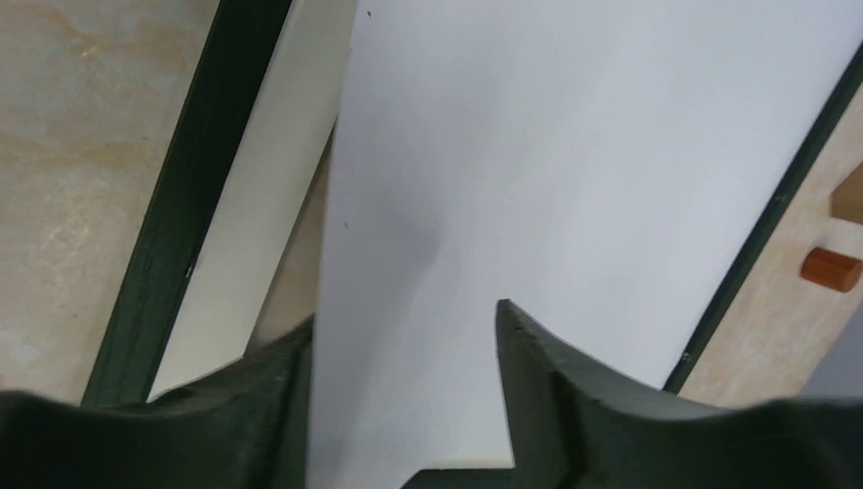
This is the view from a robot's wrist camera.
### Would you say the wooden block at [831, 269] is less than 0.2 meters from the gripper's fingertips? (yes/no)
No.

